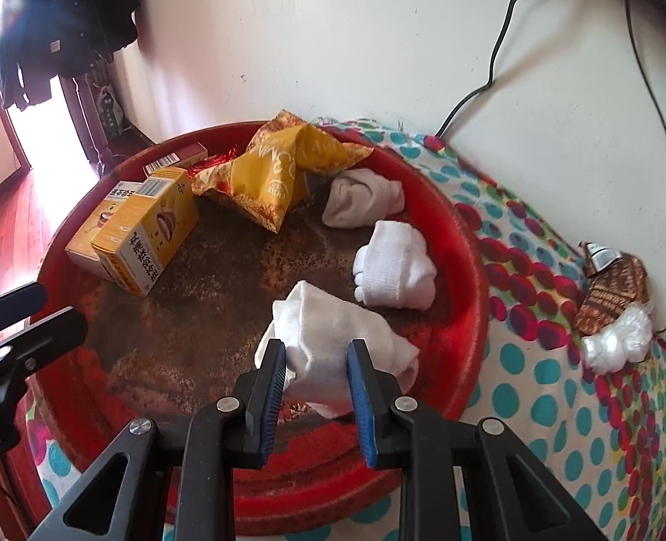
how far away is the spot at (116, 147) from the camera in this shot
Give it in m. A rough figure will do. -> 1.36 meters
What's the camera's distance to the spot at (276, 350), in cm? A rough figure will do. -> 11 centimeters
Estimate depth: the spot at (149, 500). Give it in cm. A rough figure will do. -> 4 centimeters
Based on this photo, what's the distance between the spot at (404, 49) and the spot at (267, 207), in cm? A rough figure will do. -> 29 centimeters
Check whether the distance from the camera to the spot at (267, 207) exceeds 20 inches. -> no
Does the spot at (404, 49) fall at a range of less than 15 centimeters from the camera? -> no
